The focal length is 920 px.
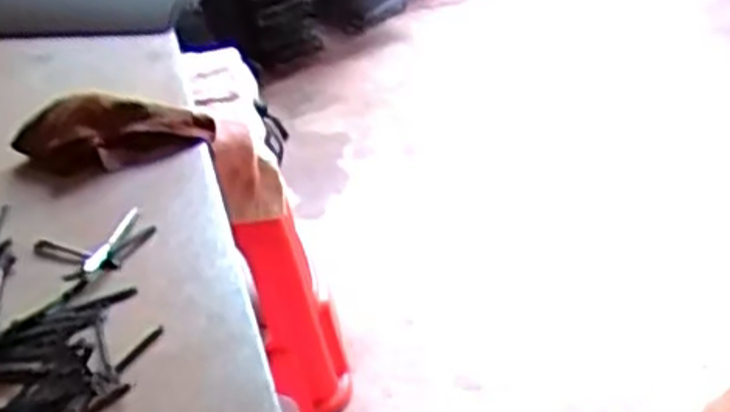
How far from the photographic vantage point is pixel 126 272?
2.476 feet

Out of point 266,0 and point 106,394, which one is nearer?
point 106,394

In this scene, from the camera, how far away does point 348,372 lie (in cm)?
133.8

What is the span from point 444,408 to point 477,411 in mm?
46

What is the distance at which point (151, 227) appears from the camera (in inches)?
31.64

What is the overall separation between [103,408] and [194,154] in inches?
11.67

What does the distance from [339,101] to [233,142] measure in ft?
2.779

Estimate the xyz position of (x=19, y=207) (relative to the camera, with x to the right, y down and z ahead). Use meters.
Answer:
(-0.306, 0.002, 0.843)

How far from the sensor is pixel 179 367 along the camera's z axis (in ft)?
2.222

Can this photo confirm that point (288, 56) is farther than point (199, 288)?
Yes

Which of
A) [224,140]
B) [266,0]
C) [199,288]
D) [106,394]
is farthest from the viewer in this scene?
[266,0]

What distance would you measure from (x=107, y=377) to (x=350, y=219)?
97.7 cm

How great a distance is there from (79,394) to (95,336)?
0.059 m

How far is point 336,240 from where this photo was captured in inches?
60.55

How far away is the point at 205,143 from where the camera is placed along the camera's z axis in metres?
0.887

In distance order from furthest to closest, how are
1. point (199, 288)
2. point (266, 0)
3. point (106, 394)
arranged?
point (266, 0) > point (199, 288) > point (106, 394)

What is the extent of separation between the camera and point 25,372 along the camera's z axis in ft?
2.250

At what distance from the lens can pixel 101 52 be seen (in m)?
1.030

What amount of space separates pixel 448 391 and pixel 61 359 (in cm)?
73.6

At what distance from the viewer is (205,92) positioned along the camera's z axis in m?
1.151

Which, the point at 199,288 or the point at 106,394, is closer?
the point at 106,394

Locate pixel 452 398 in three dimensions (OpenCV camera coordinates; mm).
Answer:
(125, 275, 1310)

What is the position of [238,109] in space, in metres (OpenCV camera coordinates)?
(-0.151, -0.115, 1.120)
